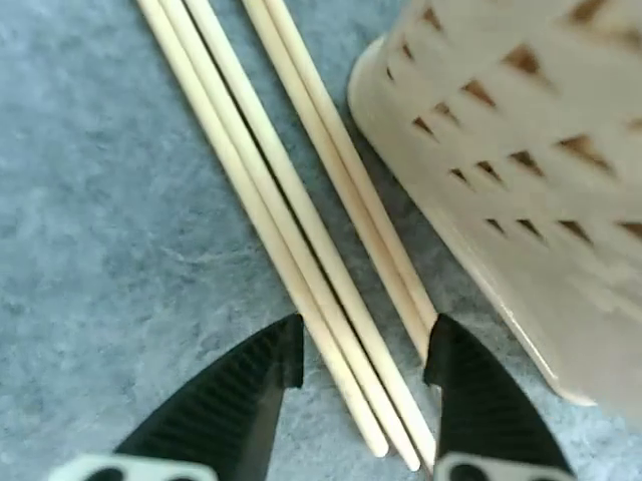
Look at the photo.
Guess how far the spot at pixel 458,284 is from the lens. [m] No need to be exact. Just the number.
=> 0.15
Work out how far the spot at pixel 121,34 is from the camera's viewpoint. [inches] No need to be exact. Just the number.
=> 5
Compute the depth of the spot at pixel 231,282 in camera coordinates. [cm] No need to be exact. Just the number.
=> 14
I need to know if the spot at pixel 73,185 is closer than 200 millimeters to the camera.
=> Yes
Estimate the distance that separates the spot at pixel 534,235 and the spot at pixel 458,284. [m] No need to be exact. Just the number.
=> 0.05
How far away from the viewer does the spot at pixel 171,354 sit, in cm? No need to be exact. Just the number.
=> 14
